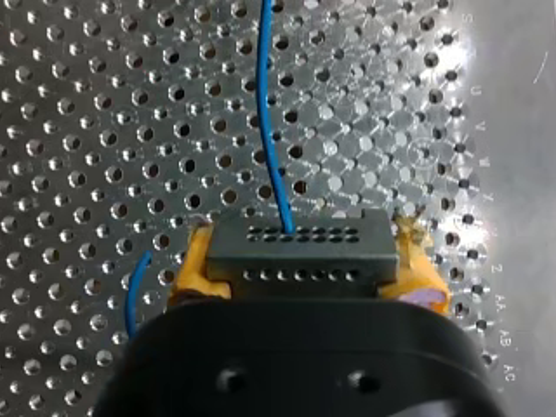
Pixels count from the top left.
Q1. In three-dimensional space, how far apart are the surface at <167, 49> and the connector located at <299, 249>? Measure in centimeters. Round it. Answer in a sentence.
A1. It comes to 22 centimetres.

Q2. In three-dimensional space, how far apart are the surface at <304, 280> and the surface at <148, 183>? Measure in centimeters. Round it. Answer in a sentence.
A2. It comes to 20 centimetres.

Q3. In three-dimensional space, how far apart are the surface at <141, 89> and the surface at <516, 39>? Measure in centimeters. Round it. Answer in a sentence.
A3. It comes to 22 centimetres.

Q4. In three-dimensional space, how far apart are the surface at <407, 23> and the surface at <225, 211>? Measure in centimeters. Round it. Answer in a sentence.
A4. It comes to 15 centimetres.

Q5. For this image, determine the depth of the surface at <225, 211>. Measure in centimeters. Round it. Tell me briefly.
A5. Around 31 centimetres.

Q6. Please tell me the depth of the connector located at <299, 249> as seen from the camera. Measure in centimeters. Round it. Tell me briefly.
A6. Looks like 12 centimetres.

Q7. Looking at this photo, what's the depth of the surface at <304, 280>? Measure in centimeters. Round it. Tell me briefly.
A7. Somewhere near 12 centimetres.

